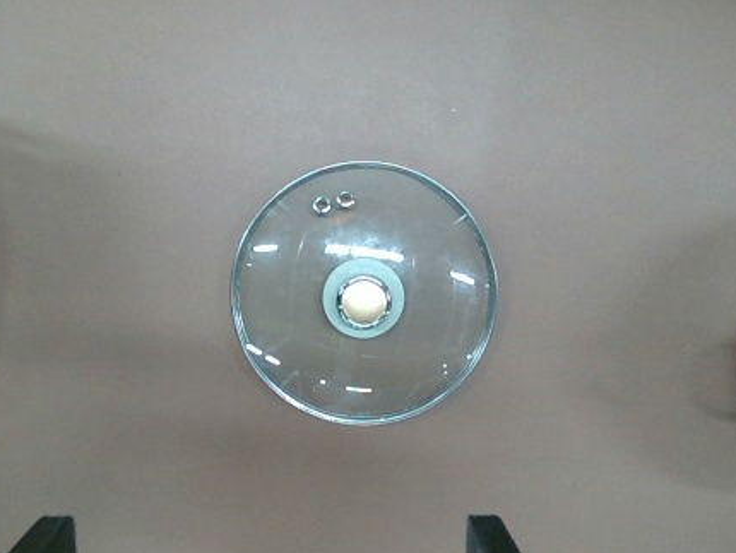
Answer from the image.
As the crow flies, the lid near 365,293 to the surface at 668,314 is 28 cm.
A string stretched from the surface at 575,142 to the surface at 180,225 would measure 36 cm.
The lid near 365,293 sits 59 cm from the camera.
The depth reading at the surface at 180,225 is 59 cm.
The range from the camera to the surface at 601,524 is 64 cm.
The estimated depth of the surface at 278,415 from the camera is 61 cm.
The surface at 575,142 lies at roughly 60 cm from the camera.
